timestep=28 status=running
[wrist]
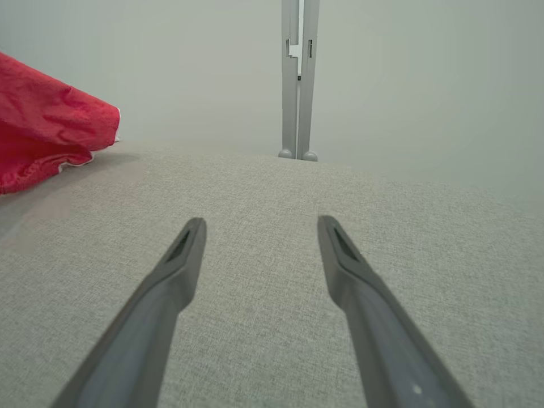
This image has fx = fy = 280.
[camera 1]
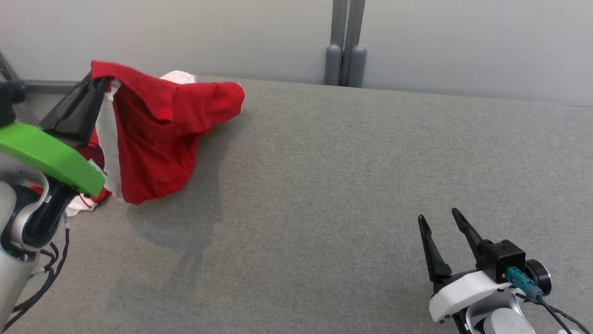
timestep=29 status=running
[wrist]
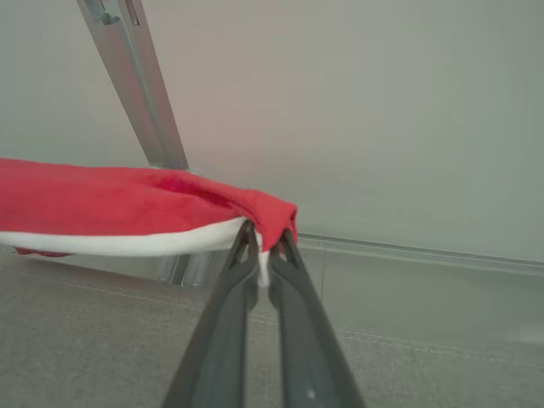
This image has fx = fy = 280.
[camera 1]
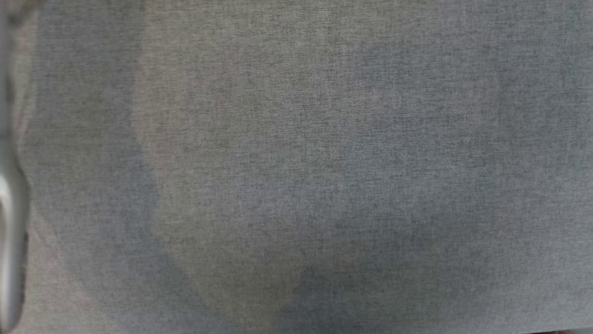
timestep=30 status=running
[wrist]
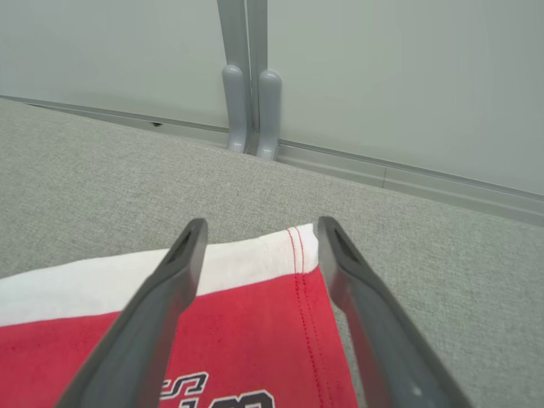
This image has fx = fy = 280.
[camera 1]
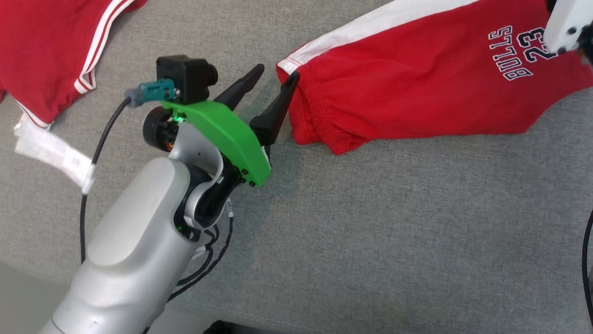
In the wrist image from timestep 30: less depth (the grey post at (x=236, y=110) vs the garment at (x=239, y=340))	The garment
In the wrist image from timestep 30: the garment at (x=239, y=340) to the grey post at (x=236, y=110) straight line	45.2 centimeters
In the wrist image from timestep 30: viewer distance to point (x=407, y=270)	20.1 centimeters
